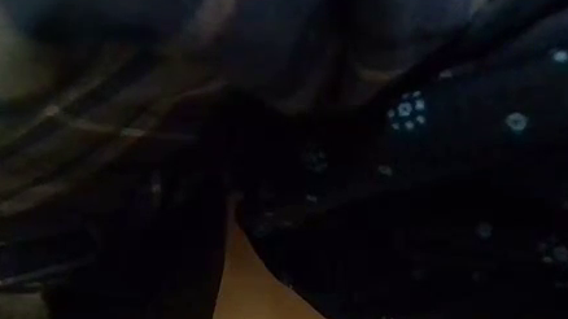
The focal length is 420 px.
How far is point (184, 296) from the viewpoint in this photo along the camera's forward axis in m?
0.072

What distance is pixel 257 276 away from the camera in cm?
11.9

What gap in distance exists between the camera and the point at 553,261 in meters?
0.064

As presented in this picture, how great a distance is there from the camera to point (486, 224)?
6.9 centimetres

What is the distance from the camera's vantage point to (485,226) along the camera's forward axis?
0.227 ft

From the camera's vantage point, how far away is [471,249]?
0.231 feet
